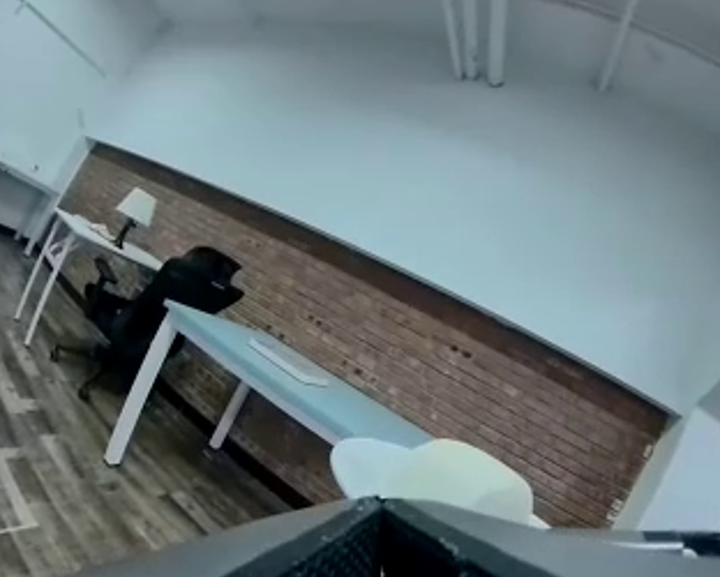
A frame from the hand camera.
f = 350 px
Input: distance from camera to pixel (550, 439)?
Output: 4.8 feet
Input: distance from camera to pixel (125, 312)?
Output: 5.4 feet
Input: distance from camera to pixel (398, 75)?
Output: 7.5 feet
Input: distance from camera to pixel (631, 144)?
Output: 5.5 feet
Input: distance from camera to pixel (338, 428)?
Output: 3.2 feet
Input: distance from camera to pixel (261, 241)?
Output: 7.6 feet
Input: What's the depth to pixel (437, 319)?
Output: 6.0 feet
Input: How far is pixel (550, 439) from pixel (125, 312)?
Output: 7.4 feet
